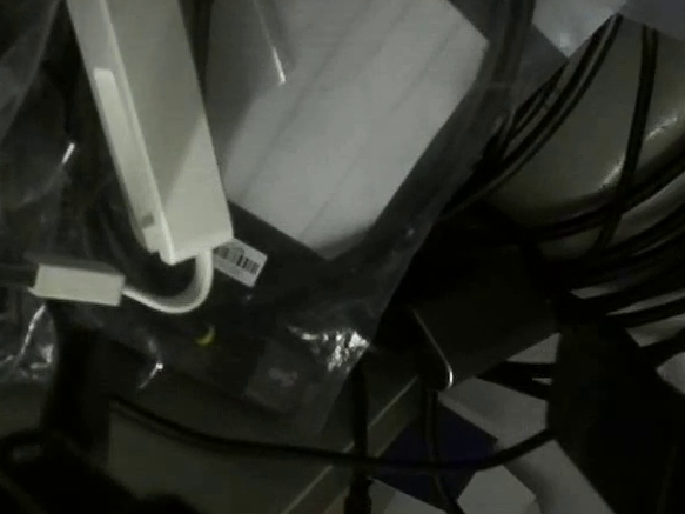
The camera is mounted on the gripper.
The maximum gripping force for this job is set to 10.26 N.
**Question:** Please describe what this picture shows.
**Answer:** The picture shows a dimly lit clutter of dark cables, clear plastic packaging, and electronic accessories, including a white device with a short white cable.

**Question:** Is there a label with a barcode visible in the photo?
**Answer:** Yes, there is.

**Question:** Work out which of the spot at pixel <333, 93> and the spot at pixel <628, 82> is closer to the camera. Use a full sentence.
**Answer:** In the depth comparison of the spot at pixel <333, 93> and the spot at pixel <628, 82>, the closer one is the spot at pixel <333, 93>.

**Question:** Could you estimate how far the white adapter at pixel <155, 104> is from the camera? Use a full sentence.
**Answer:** The camera depth at the white adapter at pixel <155, 104> is 18.8 centimeters.

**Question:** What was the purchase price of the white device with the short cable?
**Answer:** The photo cannot show that.

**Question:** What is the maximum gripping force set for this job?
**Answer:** It is 10.26 N.

